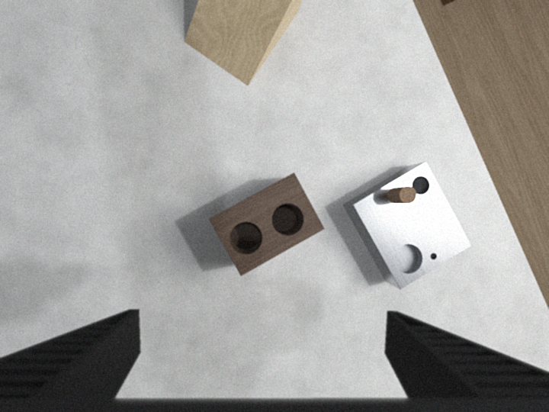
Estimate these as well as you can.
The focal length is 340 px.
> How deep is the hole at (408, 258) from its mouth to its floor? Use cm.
1.1 cm
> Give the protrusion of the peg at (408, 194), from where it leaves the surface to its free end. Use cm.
3.1 cm
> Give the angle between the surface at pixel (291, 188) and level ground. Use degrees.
0°
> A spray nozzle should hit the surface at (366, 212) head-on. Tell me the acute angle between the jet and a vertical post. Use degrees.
0°
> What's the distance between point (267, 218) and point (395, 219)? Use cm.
15.4 cm
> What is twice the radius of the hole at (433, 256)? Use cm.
0.8 cm
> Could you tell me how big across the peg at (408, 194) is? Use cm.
1.9 cm
